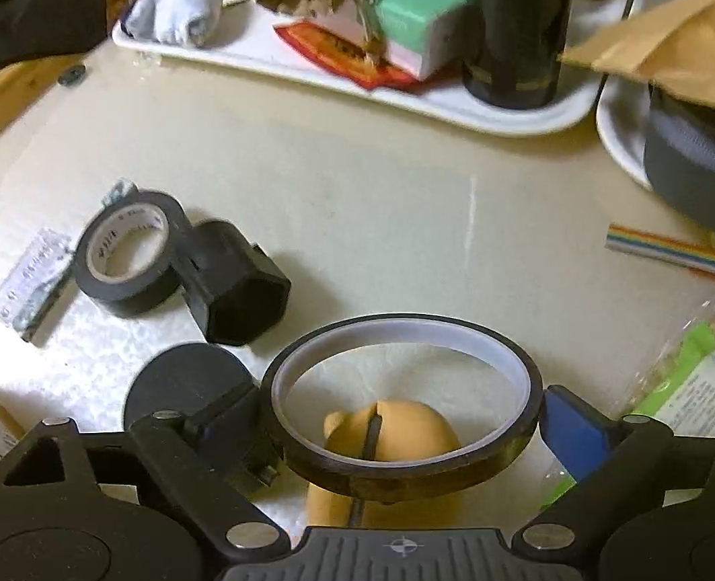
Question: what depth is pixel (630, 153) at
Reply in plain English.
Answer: Roughly 24.3 cm from the viewpoint.

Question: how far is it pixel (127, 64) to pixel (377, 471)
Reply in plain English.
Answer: Best guess: 41.8 cm.

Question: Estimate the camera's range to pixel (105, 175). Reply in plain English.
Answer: Roughly 30.9 cm.

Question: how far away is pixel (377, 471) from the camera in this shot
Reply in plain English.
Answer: Maybe 11.4 cm.

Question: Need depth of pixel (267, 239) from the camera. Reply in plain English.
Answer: 26.3 cm, roughly.

